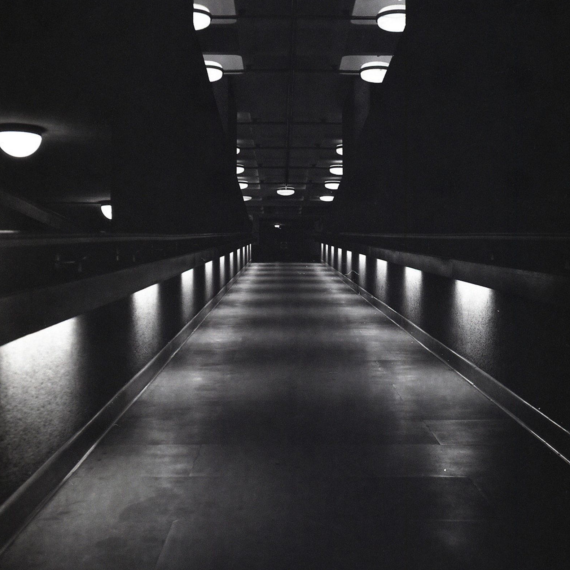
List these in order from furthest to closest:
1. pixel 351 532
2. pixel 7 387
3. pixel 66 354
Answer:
pixel 66 354 > pixel 7 387 > pixel 351 532

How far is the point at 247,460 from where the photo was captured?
333 centimetres

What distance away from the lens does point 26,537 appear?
8.15 ft

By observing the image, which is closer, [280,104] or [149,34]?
[149,34]

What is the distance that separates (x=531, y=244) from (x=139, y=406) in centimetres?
268

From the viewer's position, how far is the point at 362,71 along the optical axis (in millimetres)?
12329

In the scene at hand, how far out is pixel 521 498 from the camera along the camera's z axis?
9.17ft

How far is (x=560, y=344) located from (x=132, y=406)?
8.73 ft

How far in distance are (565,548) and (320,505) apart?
900 mm

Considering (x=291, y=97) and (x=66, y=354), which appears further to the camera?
(x=291, y=97)

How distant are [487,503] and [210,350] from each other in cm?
429

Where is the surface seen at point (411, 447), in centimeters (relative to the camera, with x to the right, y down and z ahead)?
(65, 84, 351)

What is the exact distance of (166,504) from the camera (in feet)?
9.06

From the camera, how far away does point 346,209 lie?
22.1 m

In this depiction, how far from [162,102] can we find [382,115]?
4.58 m

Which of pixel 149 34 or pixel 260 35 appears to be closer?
pixel 149 34

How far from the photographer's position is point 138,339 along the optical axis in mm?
5651

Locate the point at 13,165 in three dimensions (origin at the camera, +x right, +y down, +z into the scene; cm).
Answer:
(-554, -244, 1360)

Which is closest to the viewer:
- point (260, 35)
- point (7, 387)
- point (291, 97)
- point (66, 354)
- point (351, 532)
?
point (351, 532)

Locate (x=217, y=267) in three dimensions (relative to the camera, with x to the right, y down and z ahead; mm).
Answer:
(-1346, -350, 13368)

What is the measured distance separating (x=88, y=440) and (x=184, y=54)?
6.67 metres

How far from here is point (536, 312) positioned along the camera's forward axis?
13.5ft

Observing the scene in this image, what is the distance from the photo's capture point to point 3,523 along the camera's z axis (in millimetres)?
2440
